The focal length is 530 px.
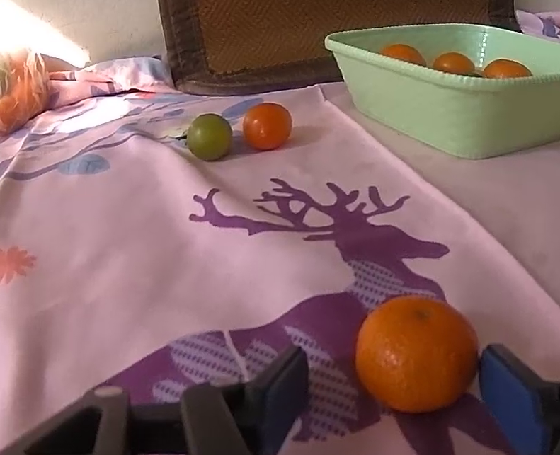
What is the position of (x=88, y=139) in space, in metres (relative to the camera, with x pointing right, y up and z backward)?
(-0.140, 0.062, -0.361)

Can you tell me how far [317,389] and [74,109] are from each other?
382mm

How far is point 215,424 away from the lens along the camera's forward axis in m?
0.086

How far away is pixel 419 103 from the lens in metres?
0.291

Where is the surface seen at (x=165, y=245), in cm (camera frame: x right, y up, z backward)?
(-5.3, -0.8, -23.8)

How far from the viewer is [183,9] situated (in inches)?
18.79

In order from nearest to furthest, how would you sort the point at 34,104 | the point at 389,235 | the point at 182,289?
the point at 182,289, the point at 389,235, the point at 34,104

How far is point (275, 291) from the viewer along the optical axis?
20.0 centimetres

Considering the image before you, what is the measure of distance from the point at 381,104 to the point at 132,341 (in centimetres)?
22.5

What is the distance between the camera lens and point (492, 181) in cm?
26.7

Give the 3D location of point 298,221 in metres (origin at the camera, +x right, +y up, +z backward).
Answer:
(0.008, 0.003, -0.245)

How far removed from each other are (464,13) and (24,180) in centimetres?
46.9

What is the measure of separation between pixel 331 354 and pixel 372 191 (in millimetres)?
113

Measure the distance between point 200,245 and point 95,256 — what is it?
50 mm

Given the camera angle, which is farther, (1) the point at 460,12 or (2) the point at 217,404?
(1) the point at 460,12

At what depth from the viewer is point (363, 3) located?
500 mm

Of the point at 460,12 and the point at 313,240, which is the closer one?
the point at 313,240

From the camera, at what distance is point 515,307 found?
18.3 centimetres

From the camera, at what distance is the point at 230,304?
0.656 feet

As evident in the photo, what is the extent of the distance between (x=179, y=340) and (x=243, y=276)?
4.0cm

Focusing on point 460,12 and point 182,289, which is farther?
point 460,12

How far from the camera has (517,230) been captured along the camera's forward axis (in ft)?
0.741

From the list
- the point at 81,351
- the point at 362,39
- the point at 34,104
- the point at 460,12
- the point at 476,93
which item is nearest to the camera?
the point at 81,351
